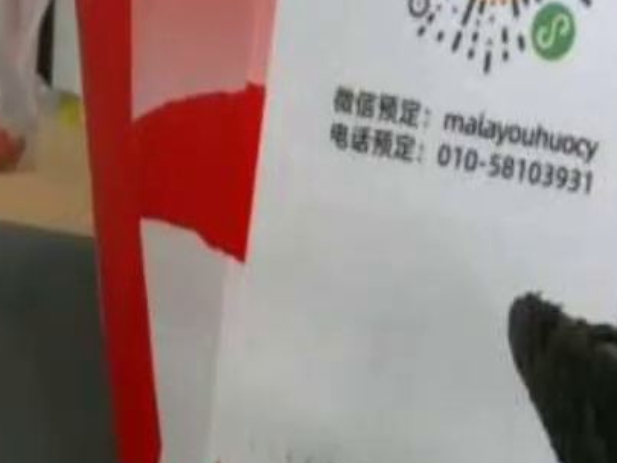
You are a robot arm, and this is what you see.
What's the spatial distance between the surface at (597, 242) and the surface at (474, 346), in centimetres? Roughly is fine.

3

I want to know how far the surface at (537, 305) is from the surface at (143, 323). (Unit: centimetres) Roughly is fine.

11

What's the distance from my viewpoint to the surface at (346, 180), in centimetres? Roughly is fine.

18

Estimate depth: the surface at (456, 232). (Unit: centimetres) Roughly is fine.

18

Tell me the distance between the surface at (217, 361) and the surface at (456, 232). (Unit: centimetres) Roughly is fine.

6

